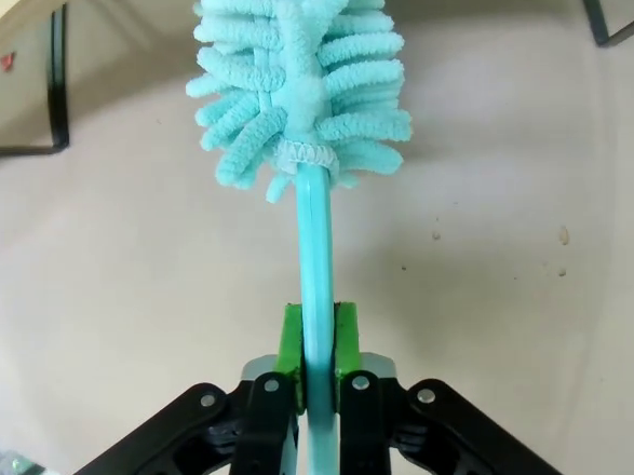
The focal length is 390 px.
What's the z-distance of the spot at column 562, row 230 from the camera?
0.196 m
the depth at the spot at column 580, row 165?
0.186 m
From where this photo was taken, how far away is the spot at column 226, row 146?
0.123 m
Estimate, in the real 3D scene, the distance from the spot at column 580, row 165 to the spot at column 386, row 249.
0.127 m
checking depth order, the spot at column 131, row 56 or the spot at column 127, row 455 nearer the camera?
The spot at column 127, row 455
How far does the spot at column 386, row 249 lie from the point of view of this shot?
0.225 m
